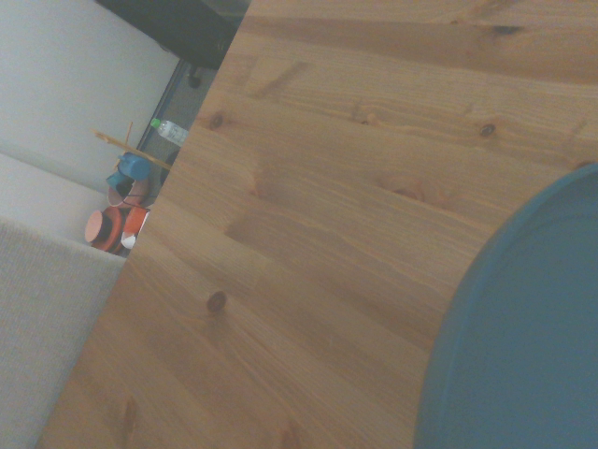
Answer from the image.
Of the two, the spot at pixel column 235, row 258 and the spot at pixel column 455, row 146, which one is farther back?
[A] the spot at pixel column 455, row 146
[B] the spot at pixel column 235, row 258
[B] the spot at pixel column 235, row 258
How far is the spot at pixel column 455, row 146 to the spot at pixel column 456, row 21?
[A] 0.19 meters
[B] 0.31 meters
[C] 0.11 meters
[C] 0.11 meters
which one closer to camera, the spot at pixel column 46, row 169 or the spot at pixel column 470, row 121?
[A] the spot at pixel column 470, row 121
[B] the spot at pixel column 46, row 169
[A] the spot at pixel column 470, row 121
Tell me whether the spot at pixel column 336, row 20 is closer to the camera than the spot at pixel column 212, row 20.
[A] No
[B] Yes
[B] Yes
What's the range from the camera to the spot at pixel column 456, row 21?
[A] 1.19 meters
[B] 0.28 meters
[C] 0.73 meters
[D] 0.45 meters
[D] 0.45 meters
